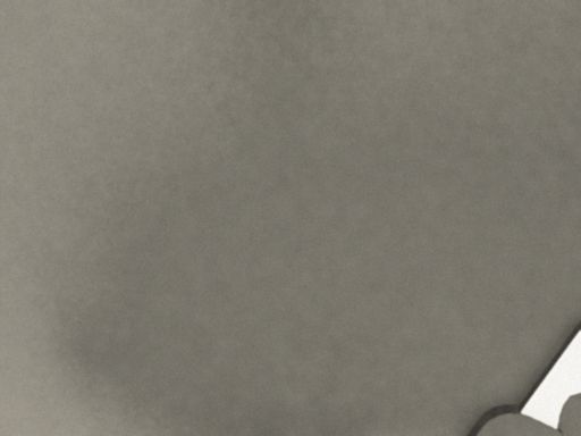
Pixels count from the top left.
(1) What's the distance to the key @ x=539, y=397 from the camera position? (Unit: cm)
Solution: Around 10.2 cm
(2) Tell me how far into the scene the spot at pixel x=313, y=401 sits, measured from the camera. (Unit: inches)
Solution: Around 4.4 in
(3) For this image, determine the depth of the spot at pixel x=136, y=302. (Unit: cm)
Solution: Around 11.1 cm
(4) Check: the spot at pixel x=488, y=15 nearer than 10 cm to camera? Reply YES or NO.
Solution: YES
